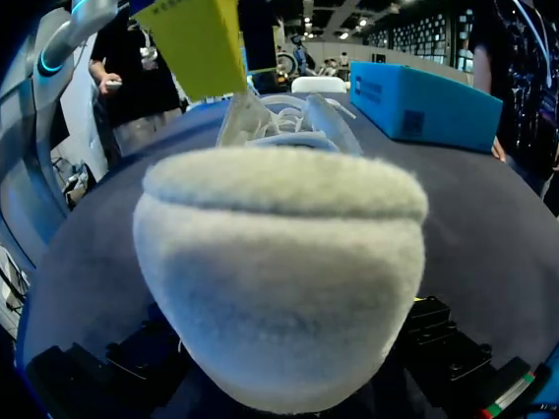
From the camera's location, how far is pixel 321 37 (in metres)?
4.197

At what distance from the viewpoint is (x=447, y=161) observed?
254 mm

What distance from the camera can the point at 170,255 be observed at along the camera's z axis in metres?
0.041

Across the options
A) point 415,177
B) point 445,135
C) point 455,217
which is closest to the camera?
point 455,217

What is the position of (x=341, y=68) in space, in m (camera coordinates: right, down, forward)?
(1.588, -3.922, 4.568)

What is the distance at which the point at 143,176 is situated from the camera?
0.310 meters

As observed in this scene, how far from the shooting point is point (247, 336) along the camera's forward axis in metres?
0.041

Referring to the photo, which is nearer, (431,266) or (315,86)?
(431,266)

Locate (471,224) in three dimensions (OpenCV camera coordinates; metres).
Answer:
(0.205, 0.016, 0.150)

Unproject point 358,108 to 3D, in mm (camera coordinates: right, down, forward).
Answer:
(215, -284, 499)

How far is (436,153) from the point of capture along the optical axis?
0.278 meters

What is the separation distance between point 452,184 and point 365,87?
0.341 meters

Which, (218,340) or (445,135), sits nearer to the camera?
(218,340)

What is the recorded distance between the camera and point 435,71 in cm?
380.7

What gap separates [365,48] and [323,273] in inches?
261.80

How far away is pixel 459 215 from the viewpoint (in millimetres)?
164

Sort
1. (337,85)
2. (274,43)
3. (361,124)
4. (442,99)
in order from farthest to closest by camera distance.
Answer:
(337,85)
(361,124)
(442,99)
(274,43)

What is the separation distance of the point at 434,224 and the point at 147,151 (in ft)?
1.842

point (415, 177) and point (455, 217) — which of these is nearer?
point (455, 217)

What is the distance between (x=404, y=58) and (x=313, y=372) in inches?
275.33

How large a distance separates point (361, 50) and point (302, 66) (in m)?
3.372

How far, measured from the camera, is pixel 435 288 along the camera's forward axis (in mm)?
113

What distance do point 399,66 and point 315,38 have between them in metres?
6.053
